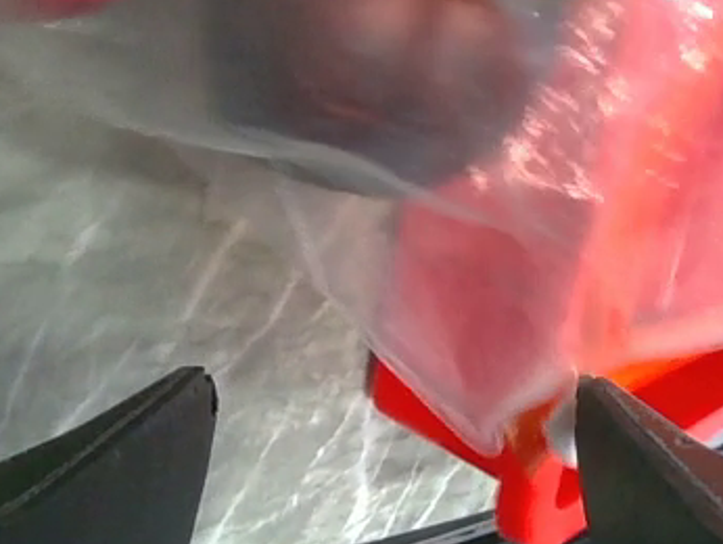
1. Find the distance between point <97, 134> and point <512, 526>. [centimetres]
14.5 cm
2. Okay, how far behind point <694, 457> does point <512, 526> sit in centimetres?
12.1 cm
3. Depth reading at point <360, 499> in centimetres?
29.5 cm
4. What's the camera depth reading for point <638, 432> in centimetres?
10.9 cm
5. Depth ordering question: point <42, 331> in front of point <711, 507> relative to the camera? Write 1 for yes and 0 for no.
0
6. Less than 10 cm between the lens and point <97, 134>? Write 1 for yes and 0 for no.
0
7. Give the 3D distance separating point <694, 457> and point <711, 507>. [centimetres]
1.7 cm
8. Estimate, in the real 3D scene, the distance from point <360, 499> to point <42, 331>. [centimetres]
14.6 cm
